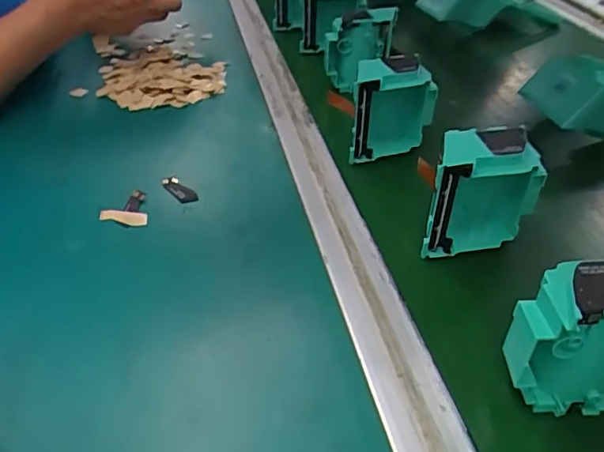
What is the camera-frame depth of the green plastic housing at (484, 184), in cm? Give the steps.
Edges: (476, 128), (476, 251)
Real span across the view ~ 8.0 cm
Span in pixels = 251 - 128 = 123 px
Focal length ~ 540 px
Depth = focal length * real span / span in pixels = 540 * 8.0 / 123 = 35.1 cm
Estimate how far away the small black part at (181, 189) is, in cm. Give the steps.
Edges: (163, 178), (194, 202)
Real span across the view ~ 3.0 cm
Span in pixels = sqrt((194 - 163)**2 + (202 - 178)**2) = 39 px
Depth = focal length * real span / span in pixels = 540 * 3.0 / 39 = 41.5 cm
